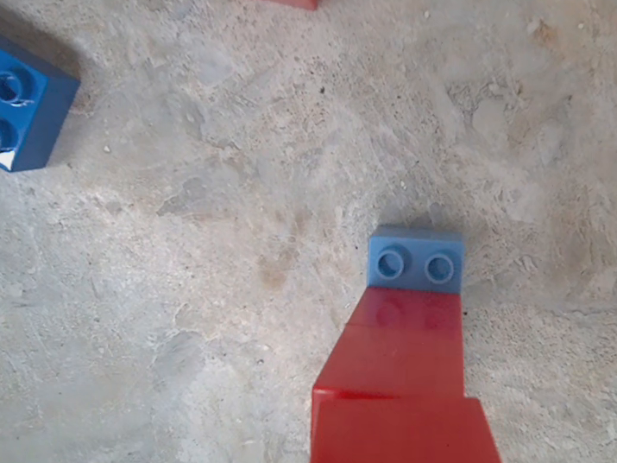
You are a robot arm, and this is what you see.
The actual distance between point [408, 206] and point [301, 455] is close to 100 millimeters.
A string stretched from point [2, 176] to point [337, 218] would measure 116 millimeters.
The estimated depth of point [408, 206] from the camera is 206 millimeters.
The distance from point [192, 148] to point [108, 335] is 73 millimeters.
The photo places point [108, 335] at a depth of 230 millimeters.
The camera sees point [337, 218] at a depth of 210 millimeters.
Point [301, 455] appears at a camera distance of 229 millimeters.
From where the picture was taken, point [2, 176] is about 224 millimeters away.
